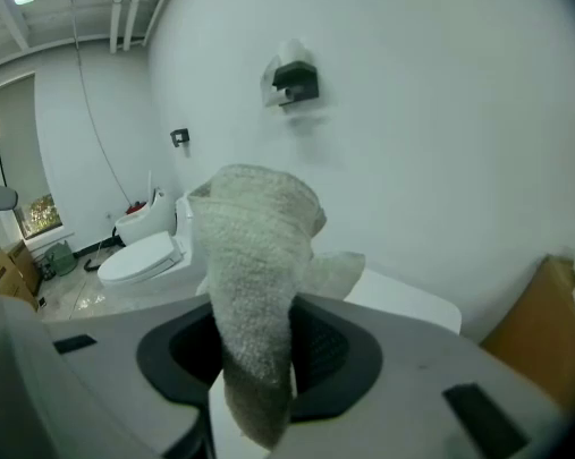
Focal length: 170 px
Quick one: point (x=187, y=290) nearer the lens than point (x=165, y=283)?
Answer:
No
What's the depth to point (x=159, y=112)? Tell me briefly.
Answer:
Estimated at 55.1in.
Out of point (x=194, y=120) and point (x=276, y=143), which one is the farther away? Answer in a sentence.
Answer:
Point (x=194, y=120), it's more distant.
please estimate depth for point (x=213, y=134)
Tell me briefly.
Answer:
Around 35.1in.
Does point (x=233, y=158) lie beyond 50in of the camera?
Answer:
No
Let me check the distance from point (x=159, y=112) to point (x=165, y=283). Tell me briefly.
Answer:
Best guess: 79.9in.
